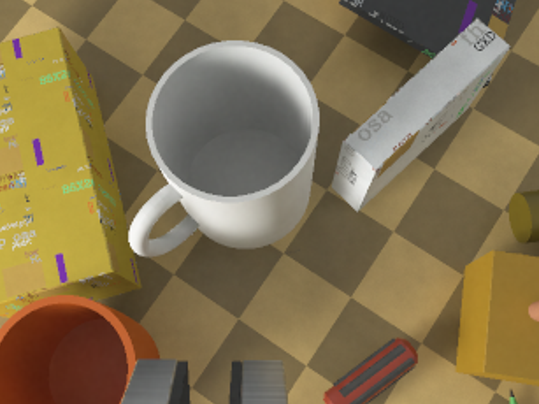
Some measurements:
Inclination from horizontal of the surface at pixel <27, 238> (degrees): 0°
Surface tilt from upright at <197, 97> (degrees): 0°
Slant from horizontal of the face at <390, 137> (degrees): 0°
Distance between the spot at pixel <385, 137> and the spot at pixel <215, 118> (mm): 111 mm
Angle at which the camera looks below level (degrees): 74°
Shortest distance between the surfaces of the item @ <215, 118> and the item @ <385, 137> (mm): 14 mm
